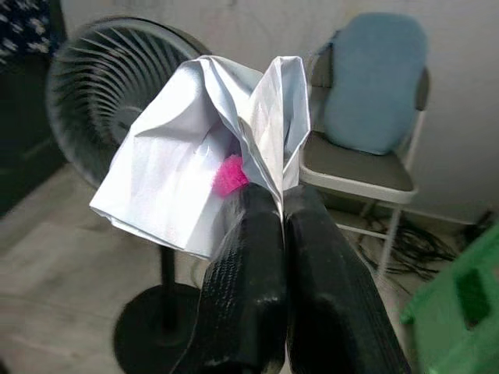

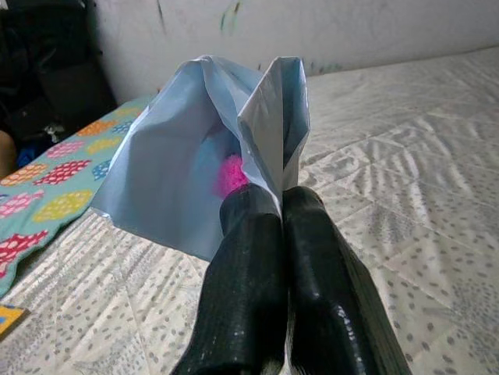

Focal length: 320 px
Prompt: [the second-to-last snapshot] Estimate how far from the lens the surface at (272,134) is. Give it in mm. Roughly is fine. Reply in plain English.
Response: From the lens, the surface at (272,134) is about 98 millimeters away.

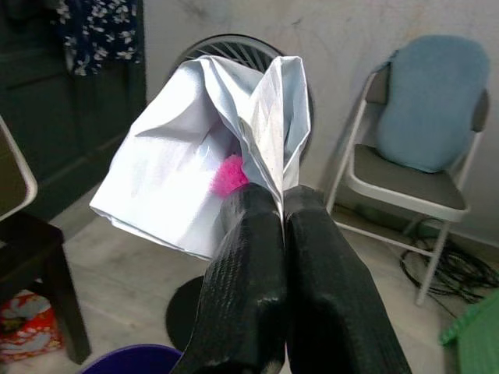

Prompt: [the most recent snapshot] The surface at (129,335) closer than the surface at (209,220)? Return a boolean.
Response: false

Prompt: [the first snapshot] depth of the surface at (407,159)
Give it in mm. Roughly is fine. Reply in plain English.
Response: The distance between the lens and the surface at (407,159) is 1058 millimeters.

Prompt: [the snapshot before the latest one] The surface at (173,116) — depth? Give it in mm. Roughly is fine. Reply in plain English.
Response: The depth of the surface at (173,116) is 112 millimeters.

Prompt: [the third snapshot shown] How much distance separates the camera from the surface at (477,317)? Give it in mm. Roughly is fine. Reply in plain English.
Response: The camera is separated from the surface at (477,317) by 876 millimeters.

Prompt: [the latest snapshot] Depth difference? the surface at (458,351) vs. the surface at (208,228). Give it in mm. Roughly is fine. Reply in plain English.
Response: The surface at (458,351) is farther from the camera than the surface at (208,228) by 832 millimeters.

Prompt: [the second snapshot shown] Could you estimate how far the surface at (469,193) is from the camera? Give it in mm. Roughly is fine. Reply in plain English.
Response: The image puts the surface at (469,193) at a depth of 482 millimeters.

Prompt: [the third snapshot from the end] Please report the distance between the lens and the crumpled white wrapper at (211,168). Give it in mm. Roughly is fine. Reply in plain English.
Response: The crumpled white wrapper at (211,168) lies at roughly 110 millimeters from the camera.

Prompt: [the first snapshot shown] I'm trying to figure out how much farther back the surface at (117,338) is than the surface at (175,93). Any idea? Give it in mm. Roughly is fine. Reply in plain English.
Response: The distance from the camera to the surface at (117,338) exceeds that to the surface at (175,93) by 727 millimeters.

